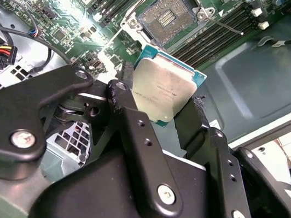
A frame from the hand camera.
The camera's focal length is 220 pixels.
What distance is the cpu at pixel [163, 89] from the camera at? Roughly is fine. Roughly 145mm.
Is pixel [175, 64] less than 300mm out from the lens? Yes.
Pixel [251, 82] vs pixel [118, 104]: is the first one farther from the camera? Yes.
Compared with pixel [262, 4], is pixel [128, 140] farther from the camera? No.
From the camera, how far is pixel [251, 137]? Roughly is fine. Roughly 184mm.
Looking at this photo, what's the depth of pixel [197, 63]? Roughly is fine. Roughly 301mm.
